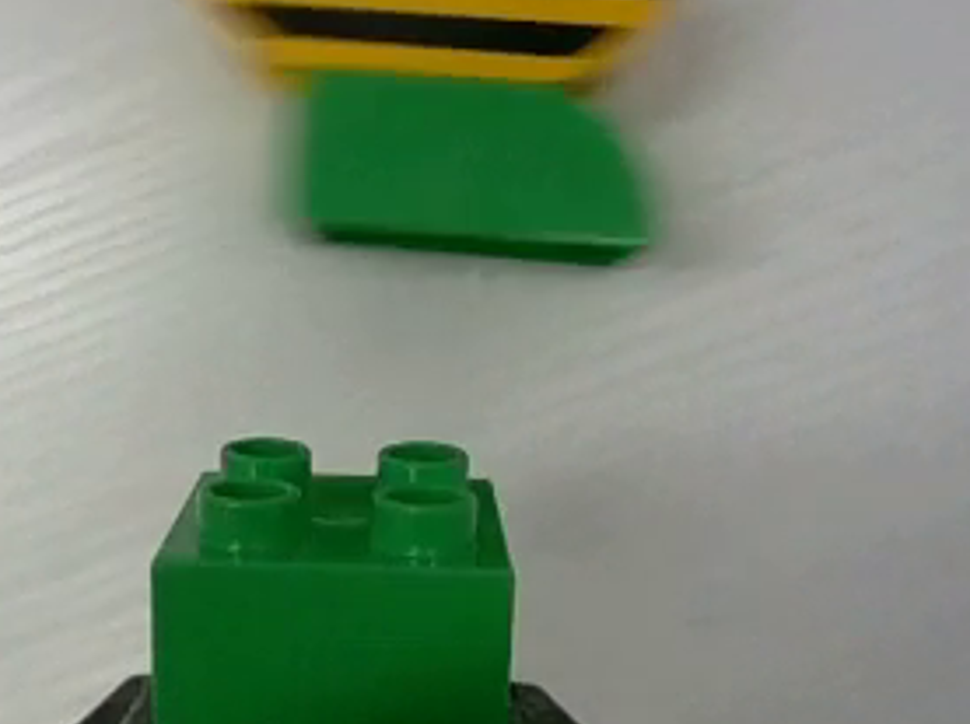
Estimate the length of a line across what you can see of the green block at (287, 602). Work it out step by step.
Real size ≈ 3.1 cm
Opposite edges: (151, 597), (508, 612)
Apparent size = √((508 - 151)² + (612 - 597)²) = 357 px
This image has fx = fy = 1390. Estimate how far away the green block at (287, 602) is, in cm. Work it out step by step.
Distance = focal length · real size / apparent size = 1390 · 3.1 / 357 = 12.1 cm
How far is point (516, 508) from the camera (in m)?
0.199
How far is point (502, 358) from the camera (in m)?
0.196
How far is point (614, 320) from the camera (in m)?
0.195
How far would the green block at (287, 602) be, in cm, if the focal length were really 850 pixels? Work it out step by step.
Distance = focal length · real size / apparent size = 850 · 3.1 / 357 = 7.4 cm
